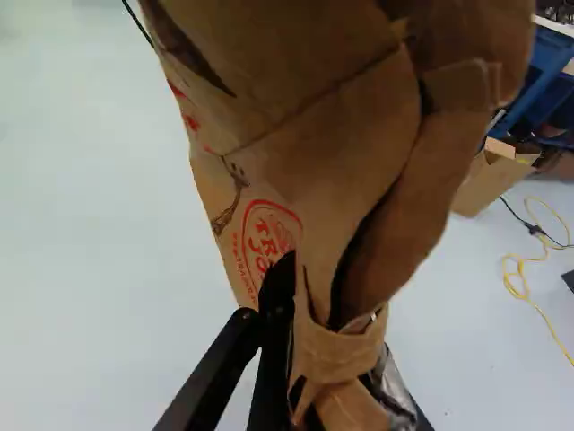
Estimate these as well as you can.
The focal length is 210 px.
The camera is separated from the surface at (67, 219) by 109.1cm.
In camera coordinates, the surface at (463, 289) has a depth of 109.9cm.
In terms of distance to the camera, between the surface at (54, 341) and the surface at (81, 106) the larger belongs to the surface at (81, 106).
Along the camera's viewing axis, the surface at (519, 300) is 109.0cm out.
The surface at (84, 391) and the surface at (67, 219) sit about 85.0cm from each other.
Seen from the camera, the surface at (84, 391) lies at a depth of 70.3cm.
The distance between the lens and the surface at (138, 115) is 173.7cm.
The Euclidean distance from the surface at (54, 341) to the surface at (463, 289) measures 181.9cm.
